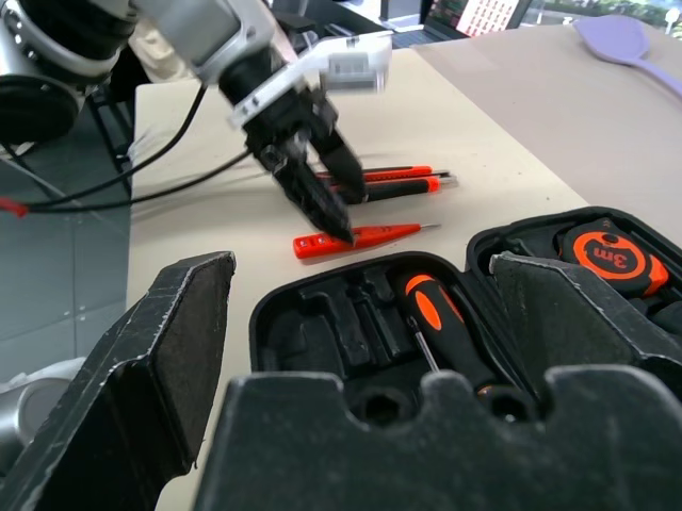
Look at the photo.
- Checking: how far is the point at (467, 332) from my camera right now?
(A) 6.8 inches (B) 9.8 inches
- B
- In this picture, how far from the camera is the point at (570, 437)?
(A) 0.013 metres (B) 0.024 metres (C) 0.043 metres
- C
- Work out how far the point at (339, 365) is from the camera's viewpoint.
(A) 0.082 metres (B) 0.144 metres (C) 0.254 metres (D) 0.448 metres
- C
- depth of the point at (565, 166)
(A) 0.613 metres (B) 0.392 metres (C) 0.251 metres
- B
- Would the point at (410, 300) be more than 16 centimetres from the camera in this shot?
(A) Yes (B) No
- A
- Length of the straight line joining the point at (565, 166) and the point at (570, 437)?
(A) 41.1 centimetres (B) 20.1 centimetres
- A
